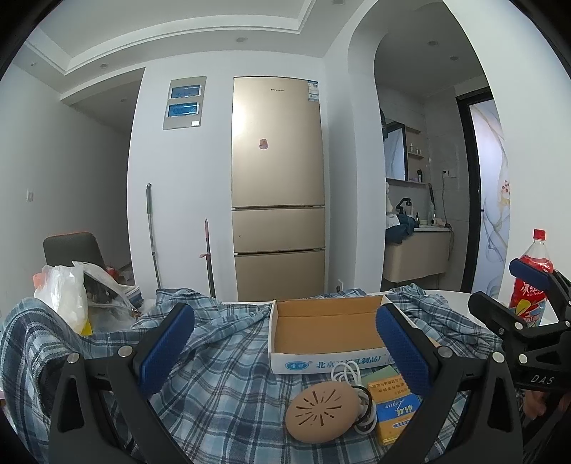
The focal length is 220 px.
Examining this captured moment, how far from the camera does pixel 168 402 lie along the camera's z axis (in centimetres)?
18.1

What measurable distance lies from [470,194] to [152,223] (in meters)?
2.773

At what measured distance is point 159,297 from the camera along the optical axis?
0.432 metres

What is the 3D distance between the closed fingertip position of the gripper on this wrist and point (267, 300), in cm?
116.1

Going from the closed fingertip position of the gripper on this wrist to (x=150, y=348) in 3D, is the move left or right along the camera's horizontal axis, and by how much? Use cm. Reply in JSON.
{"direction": "left", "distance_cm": 5.0}

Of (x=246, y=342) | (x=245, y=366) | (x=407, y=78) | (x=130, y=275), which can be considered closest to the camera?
(x=245, y=366)

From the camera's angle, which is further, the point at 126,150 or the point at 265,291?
the point at 126,150

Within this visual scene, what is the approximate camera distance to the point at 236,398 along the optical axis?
0.215 m

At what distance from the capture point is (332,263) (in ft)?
5.904

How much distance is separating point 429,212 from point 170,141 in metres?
2.472

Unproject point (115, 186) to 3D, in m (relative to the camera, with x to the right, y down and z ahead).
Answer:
(-2.634, -0.843, 2.577)

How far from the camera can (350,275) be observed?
1.502 meters

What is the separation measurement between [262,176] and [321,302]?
2.860 feet

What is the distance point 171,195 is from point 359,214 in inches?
54.30

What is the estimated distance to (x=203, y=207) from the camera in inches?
61.95

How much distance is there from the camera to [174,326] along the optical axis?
0.081m

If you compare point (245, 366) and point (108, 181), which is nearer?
point (245, 366)

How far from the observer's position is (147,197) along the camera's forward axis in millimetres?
1460

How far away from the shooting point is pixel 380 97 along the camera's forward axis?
1.703 metres

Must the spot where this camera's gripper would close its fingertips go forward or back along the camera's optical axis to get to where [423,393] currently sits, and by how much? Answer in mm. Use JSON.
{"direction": "back", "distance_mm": 78}

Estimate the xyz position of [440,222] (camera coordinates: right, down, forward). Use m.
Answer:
(1.443, -0.166, 1.663)

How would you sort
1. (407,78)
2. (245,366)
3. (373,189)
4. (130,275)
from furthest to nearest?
1. (130,275)
2. (407,78)
3. (373,189)
4. (245,366)

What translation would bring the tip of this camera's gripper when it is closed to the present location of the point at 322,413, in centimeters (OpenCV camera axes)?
(3.6, 13.6, 3.5)

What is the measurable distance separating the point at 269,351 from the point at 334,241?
1.533 metres

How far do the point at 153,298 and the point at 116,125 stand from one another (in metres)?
2.804

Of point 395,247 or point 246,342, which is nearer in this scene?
point 246,342

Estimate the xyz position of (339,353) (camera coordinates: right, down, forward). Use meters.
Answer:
(0.070, 0.145, 0.250)
